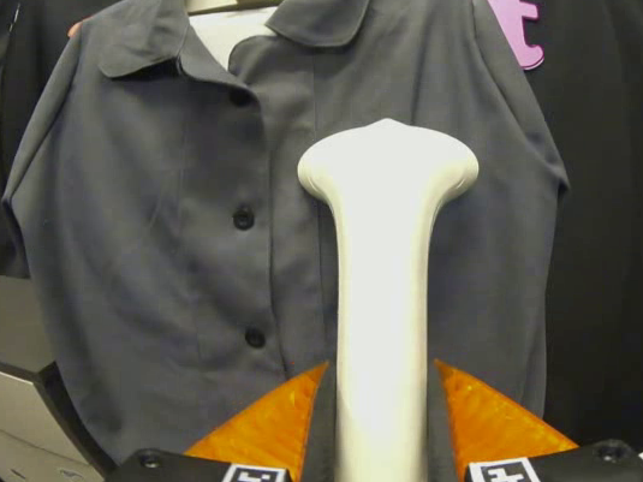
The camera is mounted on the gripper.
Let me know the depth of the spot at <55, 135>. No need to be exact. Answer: About 11 inches.
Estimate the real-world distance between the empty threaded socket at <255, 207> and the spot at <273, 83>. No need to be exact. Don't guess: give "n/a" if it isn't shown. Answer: n/a
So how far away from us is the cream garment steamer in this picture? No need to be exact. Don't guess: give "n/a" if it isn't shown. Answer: About 5 inches.
